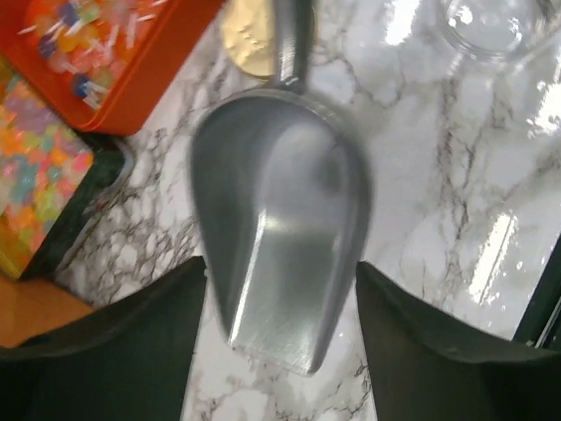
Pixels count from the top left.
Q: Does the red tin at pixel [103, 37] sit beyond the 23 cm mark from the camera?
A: yes
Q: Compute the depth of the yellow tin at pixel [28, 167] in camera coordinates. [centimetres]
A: About 42.7 cm from the camera.
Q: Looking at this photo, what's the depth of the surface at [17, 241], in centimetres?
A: Depth: 43.5 cm.
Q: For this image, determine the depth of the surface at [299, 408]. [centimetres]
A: The depth is 36.4 cm.
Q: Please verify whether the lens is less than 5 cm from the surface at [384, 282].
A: no
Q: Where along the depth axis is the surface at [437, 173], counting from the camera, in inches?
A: Looks like 12.1 in.
